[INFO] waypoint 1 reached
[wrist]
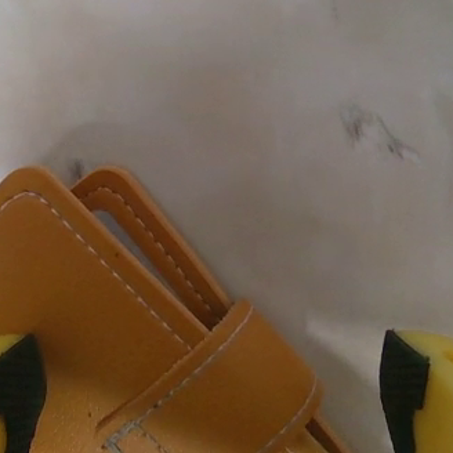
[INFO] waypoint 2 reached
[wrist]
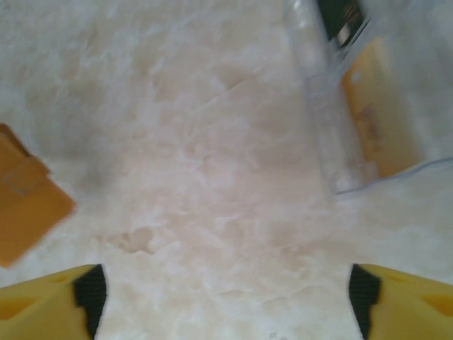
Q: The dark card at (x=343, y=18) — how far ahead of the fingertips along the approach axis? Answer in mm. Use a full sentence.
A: To be level with the dark card at (x=343, y=18), the gripper must still advance 163 millimetres.
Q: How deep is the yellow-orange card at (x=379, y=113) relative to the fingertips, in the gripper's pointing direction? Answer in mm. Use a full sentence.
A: Along the gripper's pointing direction, the yellow-orange card at (x=379, y=113) lies ahead of the fingertips by 106 millimetres.
